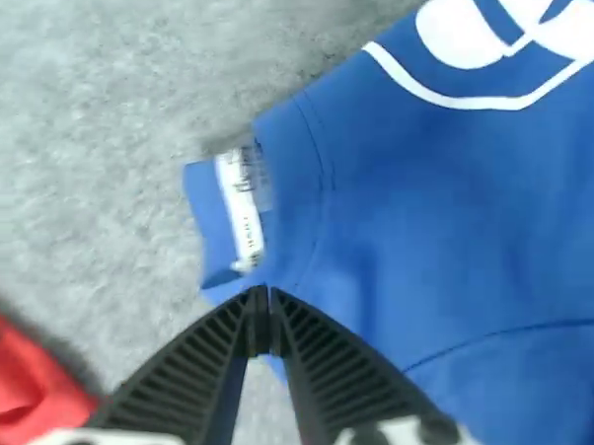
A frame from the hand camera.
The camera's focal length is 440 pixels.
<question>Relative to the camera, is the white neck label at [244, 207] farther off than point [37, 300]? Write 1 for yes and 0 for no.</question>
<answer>0</answer>
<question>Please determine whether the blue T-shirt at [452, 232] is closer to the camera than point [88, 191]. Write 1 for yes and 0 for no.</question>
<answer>1</answer>
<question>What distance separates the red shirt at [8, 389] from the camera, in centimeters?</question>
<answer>19.9 cm</answer>
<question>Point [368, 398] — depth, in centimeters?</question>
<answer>8.8 cm</answer>
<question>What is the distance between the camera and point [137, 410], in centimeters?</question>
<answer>8.4 cm</answer>
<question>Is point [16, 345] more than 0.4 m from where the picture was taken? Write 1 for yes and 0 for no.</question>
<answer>0</answer>
